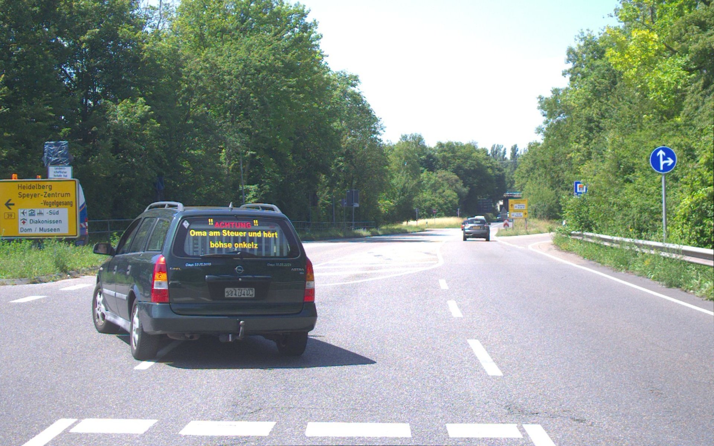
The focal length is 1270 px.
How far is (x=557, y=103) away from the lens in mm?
66629

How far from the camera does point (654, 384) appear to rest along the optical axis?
425 inches

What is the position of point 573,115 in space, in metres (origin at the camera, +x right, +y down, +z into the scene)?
(12.00, -5.60, 69.96)

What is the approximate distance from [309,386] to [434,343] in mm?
3621

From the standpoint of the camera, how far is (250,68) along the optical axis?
70.0 meters

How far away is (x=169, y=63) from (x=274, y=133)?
43.6 feet

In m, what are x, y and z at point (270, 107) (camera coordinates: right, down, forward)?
(-4.75, -6.24, 71.79)

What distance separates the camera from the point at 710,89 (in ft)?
119

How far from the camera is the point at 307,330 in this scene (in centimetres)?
1148

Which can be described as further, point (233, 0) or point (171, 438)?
point (233, 0)

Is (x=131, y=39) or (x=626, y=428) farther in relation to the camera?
(x=131, y=39)

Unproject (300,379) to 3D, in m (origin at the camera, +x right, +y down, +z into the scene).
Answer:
(-0.47, 1.37, 10.92)

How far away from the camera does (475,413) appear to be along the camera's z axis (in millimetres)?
9233

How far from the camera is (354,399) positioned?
9861 millimetres

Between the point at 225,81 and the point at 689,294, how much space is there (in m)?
54.3

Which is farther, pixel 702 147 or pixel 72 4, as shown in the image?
pixel 72 4

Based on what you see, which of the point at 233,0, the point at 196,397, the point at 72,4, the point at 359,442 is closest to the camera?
the point at 359,442

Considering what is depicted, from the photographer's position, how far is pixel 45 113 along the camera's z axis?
52.0m

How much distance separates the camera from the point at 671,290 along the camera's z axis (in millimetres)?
22705

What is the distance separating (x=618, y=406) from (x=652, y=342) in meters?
4.64

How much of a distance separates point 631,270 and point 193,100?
4411 cm

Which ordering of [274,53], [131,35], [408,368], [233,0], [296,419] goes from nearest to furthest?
[296,419] → [408,368] → [131,35] → [274,53] → [233,0]

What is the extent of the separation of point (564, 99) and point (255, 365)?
2207 inches
